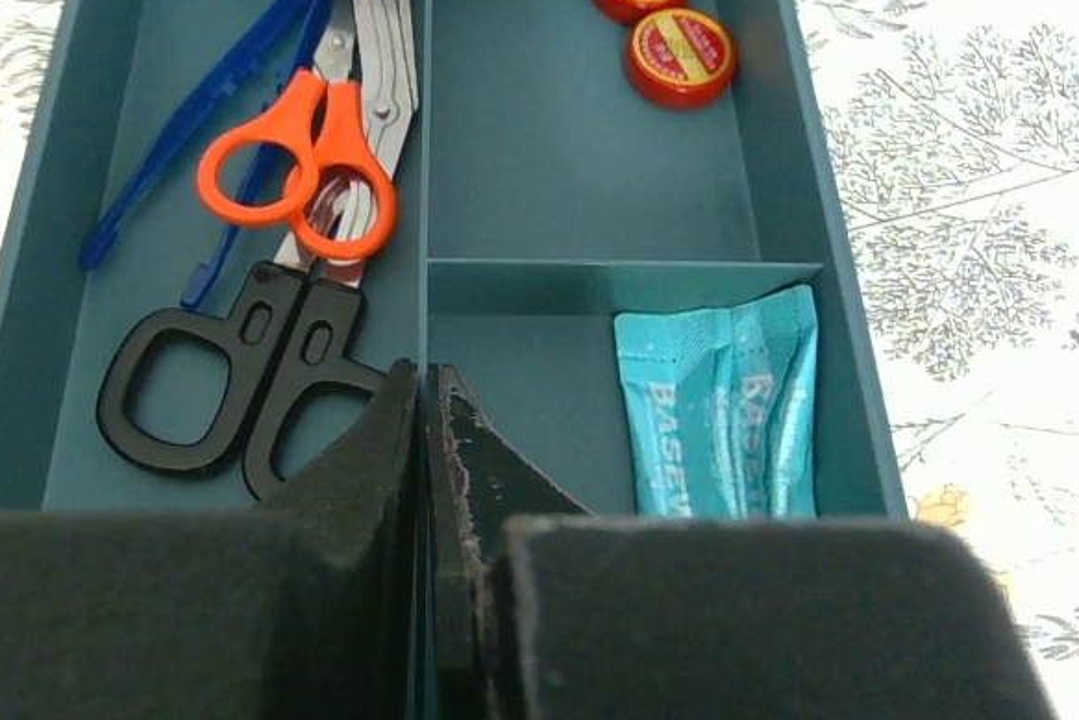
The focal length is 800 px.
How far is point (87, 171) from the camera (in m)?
0.17
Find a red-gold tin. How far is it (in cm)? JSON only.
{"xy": [680, 63], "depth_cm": 18.7}
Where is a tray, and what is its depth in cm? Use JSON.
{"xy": [598, 206], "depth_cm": 18.4}
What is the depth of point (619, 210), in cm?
18.4
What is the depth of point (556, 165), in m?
0.19
